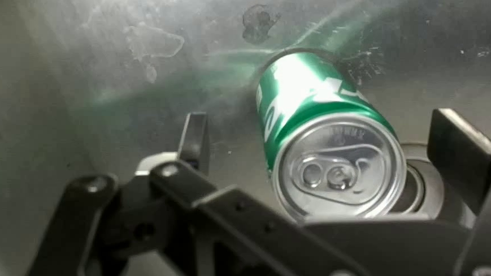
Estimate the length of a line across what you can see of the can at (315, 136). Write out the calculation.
Real size ≈ 5.2 cm
Endpoints: (264, 145), (389, 124)
Size in pixels = √((389 − 264)² + (145 − 124)²) = 127 px
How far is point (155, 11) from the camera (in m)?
0.249
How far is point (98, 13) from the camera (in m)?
0.247
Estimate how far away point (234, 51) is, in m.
0.257
